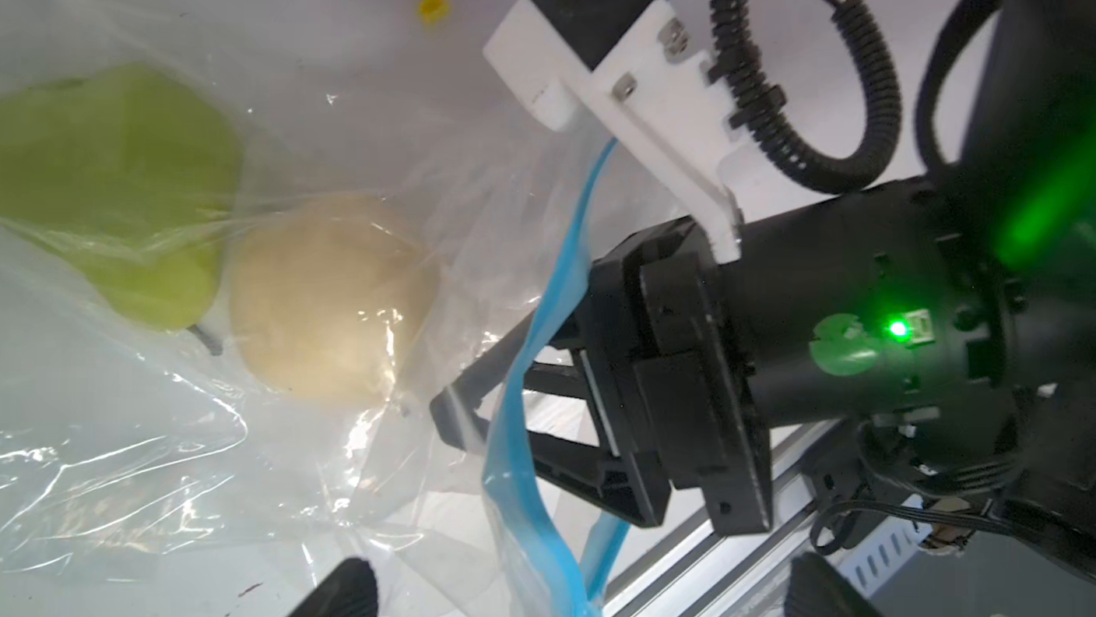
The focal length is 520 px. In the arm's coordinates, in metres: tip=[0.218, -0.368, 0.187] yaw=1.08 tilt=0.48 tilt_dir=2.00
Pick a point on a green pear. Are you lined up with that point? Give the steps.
Green pear: pixel (97, 180)
Spot straight below the gripper: (479, 359)
Error right in the image ~ -0.123 m
Error up in the image ~ 0.075 m
Image right, in the arm's axes = (cos(yaw), sin(yaw)) = (cos(1.08), sin(1.08)) = (0.471, 0.882)
Image up, in the arm's axes = (-sin(yaw), cos(yaw)) = (-0.882, 0.471)
Move = error right * image right + error up * image up = -0.123 * (0.471, 0.882) + 0.075 * (-0.882, 0.471) = (-0.124, -0.073) m
Goal = tip + move = (0.218, -0.368) + (-0.124, -0.073) = (0.094, -0.441) m
Distance to move = sqrt((-0.124)**2 + (-0.073)**2) = 0.144 m
Lined up (within 0.02 m)? 0.144 >= 0.02, so no
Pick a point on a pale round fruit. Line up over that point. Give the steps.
Pale round fruit: pixel (331, 293)
Spot straight below the gripper: (479, 359)
Error right in the image ~ -0.059 m
Error up in the image ~ 0.039 m
Image right, in the arm's axes = (cos(yaw), sin(yaw)) = (cos(1.08), sin(1.08)) = (0.471, 0.882)
Image up, in the arm's axes = (-sin(yaw), cos(yaw)) = (-0.882, 0.471)
Move = error right * image right + error up * image up = -0.059 * (0.471, 0.882) + 0.039 * (-0.882, 0.471) = (-0.062, -0.034) m
Goal = tip + move = (0.218, -0.368) + (-0.062, -0.034) = (0.156, -0.402) m
Distance to move = sqrt((-0.062)**2 + (-0.034)**2) = 0.071 m
Lined up before moving (within 0.02 m)? 0.071 >= 0.02, so no
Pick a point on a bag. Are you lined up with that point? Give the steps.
Bag: pixel (50, 472)
Spot straight below the gripper: (479, 359)
Error right in the image ~ -0.174 m
Error up in the image ~ -0.032 m
Image right, in the arm's axes = (cos(yaw), sin(yaw)) = (cos(1.08), sin(1.08)) = (0.471, 0.882)
Image up, in the arm's axes = (-sin(yaw), cos(yaw)) = (-0.882, 0.471)
Move = error right * image right + error up * image up = -0.174 * (0.471, 0.882) + (-0.032) * (-0.882, 0.471) = (-0.054, -0.169) m
Goal = tip + move = (0.218, -0.368) + (-0.054, -0.169) = (0.164, -0.537) m
Distance to move = sqrt((-0.054)**2 + (-0.169)**2) = 0.177 m
Lined up (within 0.02 m)? 0.177 >= 0.02, so no
